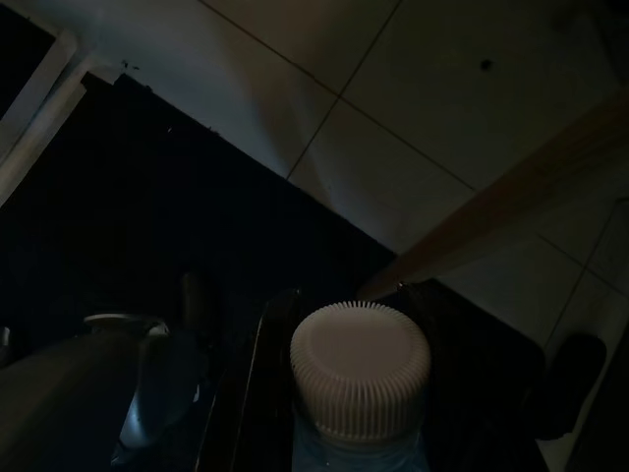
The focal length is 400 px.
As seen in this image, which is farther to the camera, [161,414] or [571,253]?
[571,253]

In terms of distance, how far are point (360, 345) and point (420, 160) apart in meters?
0.662

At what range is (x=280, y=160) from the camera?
65.2 centimetres

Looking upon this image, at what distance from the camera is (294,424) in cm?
7.0

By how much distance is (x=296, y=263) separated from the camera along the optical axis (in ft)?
2.132

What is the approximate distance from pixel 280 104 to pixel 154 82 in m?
0.200

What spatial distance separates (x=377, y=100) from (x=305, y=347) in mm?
671

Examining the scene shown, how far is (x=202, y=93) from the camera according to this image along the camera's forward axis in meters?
0.633

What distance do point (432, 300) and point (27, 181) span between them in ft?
2.269

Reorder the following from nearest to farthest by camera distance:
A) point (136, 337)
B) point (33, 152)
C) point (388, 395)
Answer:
point (388, 395) < point (136, 337) < point (33, 152)

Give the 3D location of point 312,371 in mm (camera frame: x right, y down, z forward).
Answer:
(0, 25, 69)

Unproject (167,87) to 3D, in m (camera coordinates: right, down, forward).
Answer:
(-0.232, -0.225, 0.623)

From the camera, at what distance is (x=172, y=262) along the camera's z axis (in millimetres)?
619

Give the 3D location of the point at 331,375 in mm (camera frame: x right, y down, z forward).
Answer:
(3, 25, 67)

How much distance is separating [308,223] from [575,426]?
0.586 meters

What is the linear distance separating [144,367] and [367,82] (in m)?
0.579

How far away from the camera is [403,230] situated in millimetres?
680

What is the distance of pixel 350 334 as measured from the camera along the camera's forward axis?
0.243 feet

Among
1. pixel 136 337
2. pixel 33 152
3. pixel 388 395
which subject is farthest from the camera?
pixel 33 152

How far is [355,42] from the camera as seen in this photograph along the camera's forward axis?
0.682 meters

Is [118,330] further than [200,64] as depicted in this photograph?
No

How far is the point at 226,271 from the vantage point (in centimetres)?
63.0
